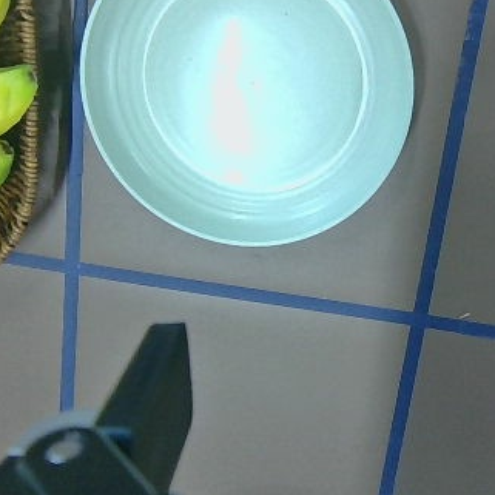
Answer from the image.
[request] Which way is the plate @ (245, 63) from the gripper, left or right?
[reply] left
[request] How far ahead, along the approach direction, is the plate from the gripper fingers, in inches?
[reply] 11.5
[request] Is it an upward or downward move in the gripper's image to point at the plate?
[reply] up
